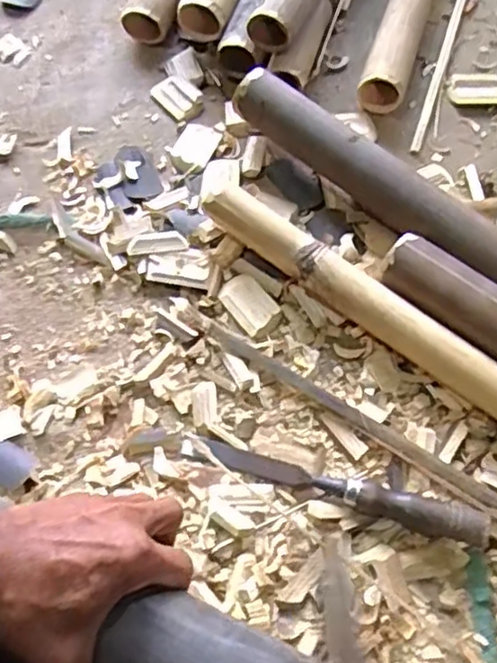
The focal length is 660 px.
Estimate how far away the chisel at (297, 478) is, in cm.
52.3
